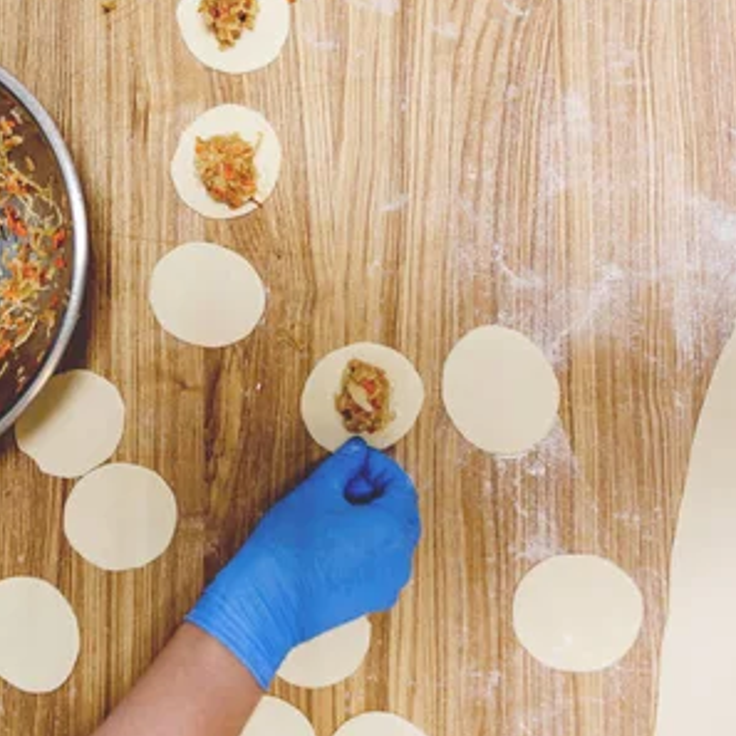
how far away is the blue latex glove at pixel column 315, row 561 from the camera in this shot About 99 centimetres.
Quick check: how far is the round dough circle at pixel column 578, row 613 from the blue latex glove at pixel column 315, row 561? About 17 centimetres.
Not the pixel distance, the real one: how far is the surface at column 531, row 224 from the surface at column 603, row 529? About 20 centimetres.
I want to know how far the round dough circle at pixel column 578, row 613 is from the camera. About 99 centimetres.
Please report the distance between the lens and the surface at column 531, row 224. About 101 centimetres.
